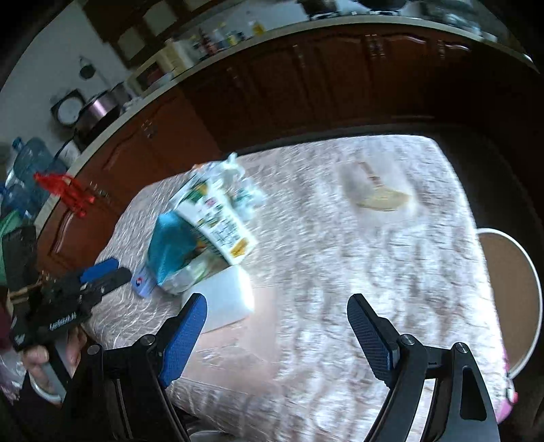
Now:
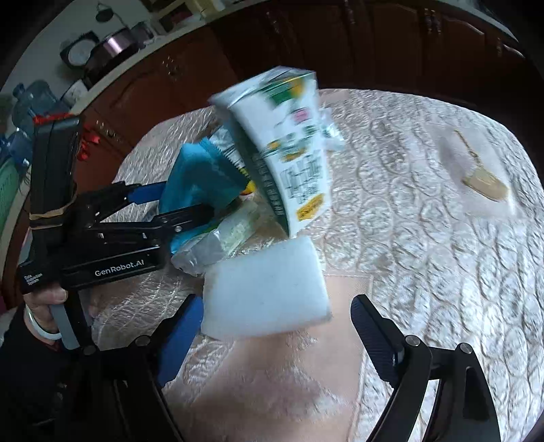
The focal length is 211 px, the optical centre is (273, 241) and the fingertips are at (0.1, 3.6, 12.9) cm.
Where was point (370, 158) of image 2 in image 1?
[287, 205]
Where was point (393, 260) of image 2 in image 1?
[295, 272]
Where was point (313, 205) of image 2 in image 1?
[241, 246]
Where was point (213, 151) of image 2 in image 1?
[178, 220]
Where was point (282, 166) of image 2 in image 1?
[209, 230]
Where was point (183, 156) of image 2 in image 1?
[159, 224]
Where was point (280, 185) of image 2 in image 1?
[212, 240]
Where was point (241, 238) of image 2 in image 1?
[203, 269]
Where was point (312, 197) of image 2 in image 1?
[238, 241]
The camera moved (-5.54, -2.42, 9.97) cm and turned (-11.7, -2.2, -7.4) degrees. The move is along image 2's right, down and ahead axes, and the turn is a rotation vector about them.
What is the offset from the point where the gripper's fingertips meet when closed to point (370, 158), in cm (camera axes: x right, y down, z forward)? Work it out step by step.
Match in image 1: (287, 205)
Lens distortion: too large to triangulate
Estimated depth ≈ 18.0 cm
Right of the camera ≈ 9.5 cm
Down from the camera ≈ -8.2 cm
From the fingertips = (right, down, depth) − fingertips = (9.5, -8.2, 18.0) − (0.1, 3.6, 12.9) = (9.4, -11.8, 5.1) cm
If I closed now, would that point be between the fingertips? no
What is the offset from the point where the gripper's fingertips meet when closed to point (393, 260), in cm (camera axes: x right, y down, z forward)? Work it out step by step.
Match in image 1: (295, 272)
Lens distortion: too large to triangulate
Estimated depth ≈ 13.6 cm
Right of the camera ≈ 8.7 cm
Down from the camera ≈ 1.4 cm
From the fingertips = (right, down, depth) − fingertips = (8.7, 1.4, 13.6) − (0.1, 3.6, 12.9) = (8.6, -2.2, 0.7) cm
If I closed now, would that point be between the fingertips? no
